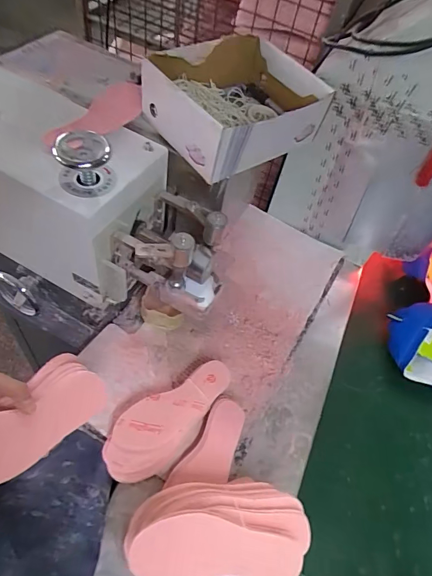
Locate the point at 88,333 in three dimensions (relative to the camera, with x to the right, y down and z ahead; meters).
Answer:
(-0.227, 0.080, 0.702)

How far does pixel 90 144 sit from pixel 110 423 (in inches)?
15.23

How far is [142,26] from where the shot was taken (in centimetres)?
87.8

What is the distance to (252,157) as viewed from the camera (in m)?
0.569

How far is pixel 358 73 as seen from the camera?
1.977 feet

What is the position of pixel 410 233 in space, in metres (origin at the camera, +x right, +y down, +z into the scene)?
(0.378, -0.106, 0.765)

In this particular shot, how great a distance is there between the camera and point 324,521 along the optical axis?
590mm

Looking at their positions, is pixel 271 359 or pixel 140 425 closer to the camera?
pixel 140 425

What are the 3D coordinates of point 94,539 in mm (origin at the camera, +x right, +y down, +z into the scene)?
(-152, 315, 494)

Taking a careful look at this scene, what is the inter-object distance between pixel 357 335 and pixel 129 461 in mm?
494

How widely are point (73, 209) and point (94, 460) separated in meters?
0.373

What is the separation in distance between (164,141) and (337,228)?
42.4cm

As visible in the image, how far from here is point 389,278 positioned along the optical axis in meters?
0.903

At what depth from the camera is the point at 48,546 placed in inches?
18.89

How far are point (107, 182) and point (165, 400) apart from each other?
1.047ft

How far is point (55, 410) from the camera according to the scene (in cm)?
46.1

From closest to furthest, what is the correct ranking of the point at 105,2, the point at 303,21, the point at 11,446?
the point at 11,446, the point at 303,21, the point at 105,2

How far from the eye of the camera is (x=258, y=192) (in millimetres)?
1088

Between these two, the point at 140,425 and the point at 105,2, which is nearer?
the point at 140,425

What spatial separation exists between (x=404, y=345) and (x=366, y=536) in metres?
0.327

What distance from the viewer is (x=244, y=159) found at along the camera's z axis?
1.840ft

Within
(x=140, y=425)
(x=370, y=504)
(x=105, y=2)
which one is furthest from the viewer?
(x=105, y=2)

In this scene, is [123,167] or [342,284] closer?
[123,167]
